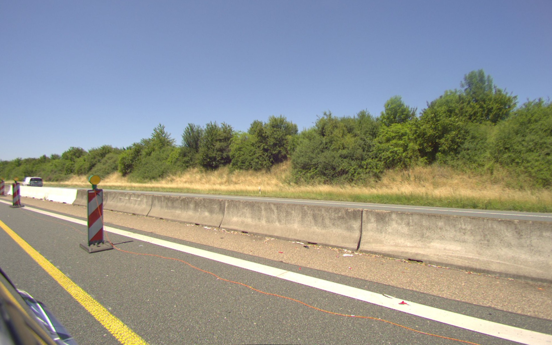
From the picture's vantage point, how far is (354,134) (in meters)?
32.0

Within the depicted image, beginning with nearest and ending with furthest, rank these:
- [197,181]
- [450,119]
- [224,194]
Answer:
[450,119], [224,194], [197,181]

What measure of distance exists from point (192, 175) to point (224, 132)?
8732 mm

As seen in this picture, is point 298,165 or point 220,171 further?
point 220,171

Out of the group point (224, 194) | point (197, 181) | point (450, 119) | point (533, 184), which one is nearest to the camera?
point (533, 184)

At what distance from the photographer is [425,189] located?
21216 millimetres

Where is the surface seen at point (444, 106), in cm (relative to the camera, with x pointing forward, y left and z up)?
(3175, -1911, 704)

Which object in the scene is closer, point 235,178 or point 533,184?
point 533,184

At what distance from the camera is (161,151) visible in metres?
55.6

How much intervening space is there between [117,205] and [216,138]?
113ft

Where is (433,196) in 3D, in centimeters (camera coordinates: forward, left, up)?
(1989, -1126, -167)

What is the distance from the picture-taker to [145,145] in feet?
203

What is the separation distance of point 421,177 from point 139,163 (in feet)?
171

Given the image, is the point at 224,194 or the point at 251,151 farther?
the point at 251,151

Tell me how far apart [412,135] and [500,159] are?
7383 mm

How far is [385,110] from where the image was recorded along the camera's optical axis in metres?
42.8

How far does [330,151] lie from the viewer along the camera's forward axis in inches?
1241

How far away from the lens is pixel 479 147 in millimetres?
24565

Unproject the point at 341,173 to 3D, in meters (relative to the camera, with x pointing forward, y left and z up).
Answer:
(28.81, -7.02, -0.20)

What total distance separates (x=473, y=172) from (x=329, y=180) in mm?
12085

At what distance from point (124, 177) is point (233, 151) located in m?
32.4

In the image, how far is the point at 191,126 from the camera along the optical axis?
51.5m

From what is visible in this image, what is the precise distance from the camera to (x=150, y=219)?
9.85 metres
